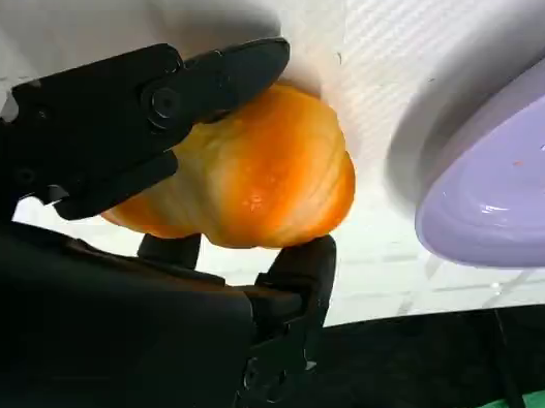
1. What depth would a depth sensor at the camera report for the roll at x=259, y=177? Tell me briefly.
Roughly 115 mm.
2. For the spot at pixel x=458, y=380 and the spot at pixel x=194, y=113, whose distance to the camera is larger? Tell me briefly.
I think the spot at pixel x=458, y=380.
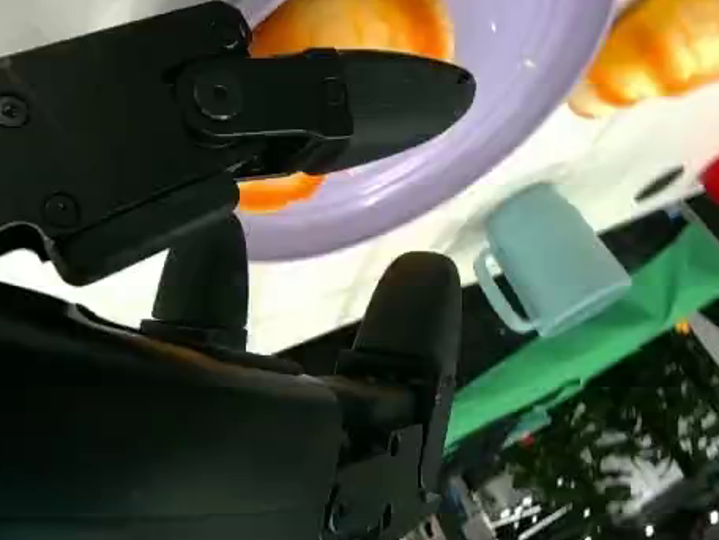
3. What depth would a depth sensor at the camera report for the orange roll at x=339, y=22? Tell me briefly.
Roughly 176 mm.
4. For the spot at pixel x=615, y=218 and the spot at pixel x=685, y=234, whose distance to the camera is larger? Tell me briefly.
I think the spot at pixel x=685, y=234.
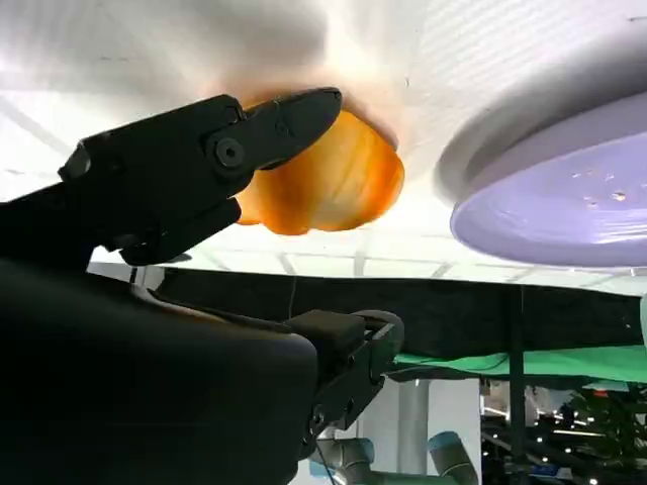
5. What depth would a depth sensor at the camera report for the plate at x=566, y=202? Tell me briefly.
Roughly 216 mm.
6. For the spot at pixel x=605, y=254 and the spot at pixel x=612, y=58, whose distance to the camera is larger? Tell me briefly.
I think the spot at pixel x=605, y=254.
